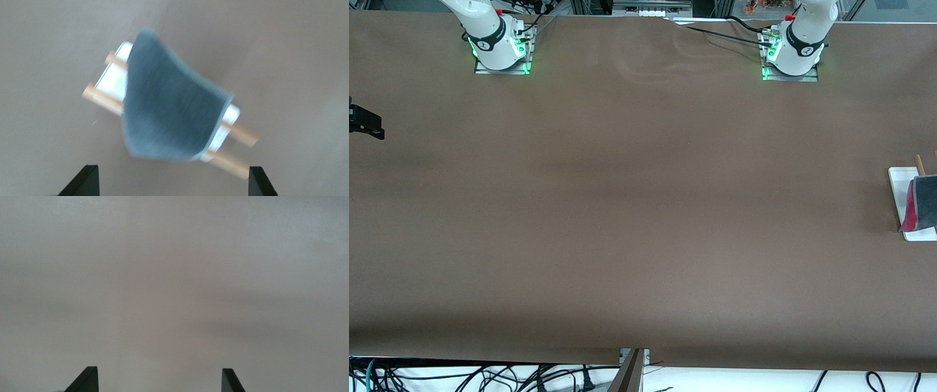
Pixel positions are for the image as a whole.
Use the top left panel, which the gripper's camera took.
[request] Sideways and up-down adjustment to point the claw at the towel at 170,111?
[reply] Move 1.5 cm left and 0.7 cm up.
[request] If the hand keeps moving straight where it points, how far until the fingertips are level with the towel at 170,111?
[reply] Approx. 13.5 cm.
